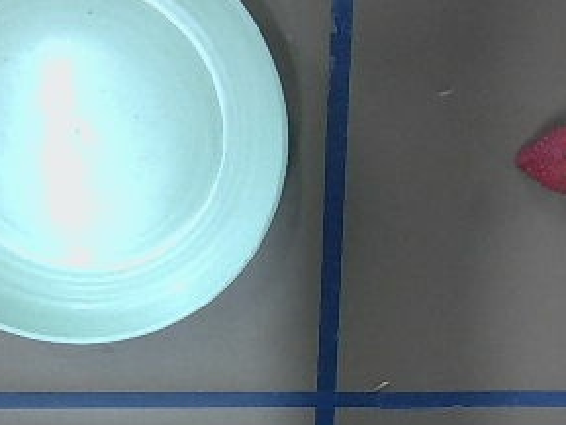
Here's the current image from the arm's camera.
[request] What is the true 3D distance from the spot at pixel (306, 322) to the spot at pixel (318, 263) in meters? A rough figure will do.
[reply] 0.03 meters.
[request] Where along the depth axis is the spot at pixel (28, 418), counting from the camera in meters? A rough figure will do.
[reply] 0.48 meters.
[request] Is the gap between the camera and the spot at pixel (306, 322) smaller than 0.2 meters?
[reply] No.
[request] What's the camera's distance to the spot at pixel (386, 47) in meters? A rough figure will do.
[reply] 0.43 meters.
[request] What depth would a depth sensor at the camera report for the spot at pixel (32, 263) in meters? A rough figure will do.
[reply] 0.45 meters.
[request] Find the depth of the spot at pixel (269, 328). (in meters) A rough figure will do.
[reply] 0.47 meters.
